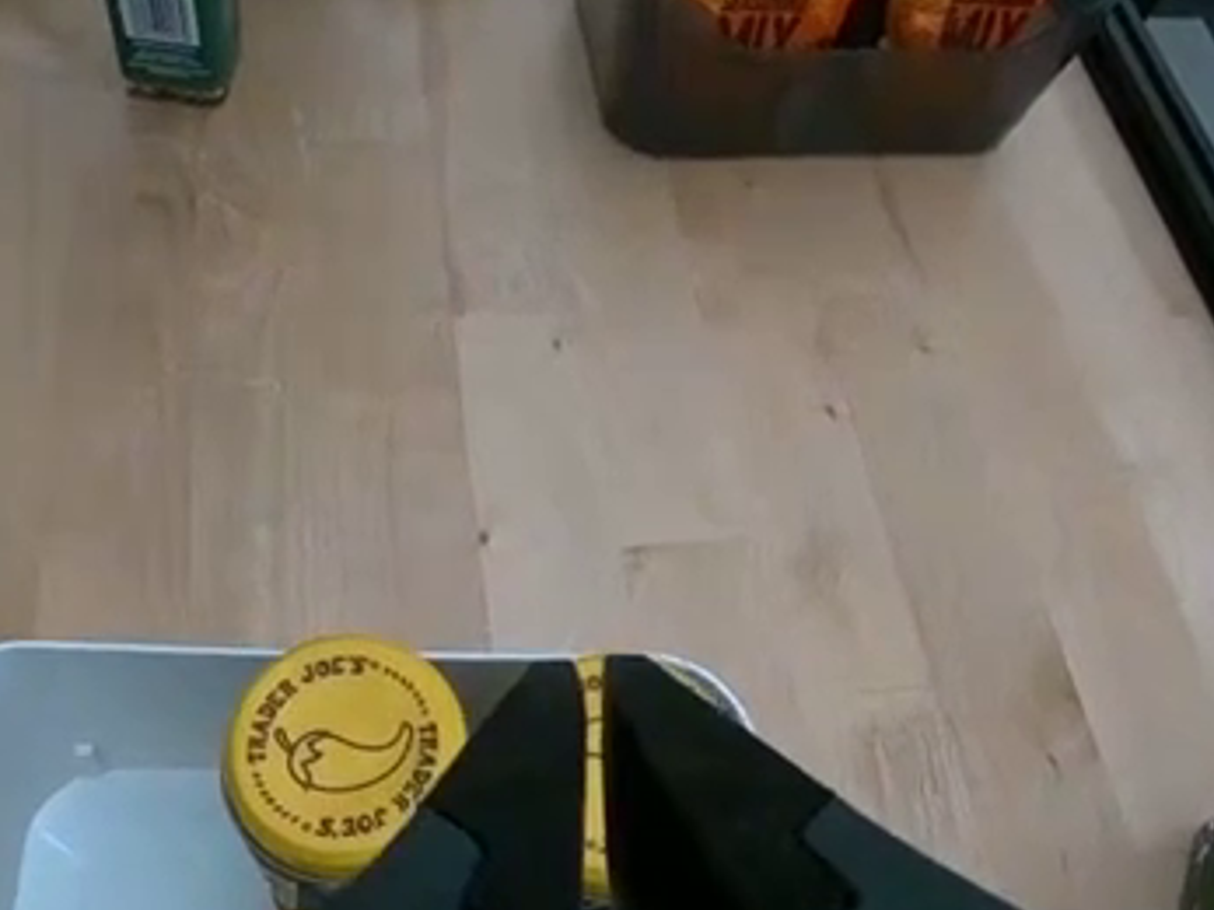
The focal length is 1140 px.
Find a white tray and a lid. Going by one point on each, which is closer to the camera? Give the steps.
White tray: at (57, 799), depth ≈ 32.1 cm
Lid: at (344, 736), depth ≈ 22.6 cm
Compare the depths: 22.6 < 32.1
Closer to the camera: lid
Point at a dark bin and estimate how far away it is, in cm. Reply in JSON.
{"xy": [701, 99], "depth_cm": 43.9}
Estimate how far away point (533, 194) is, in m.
0.450
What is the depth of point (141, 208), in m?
0.432
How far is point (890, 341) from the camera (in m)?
0.428
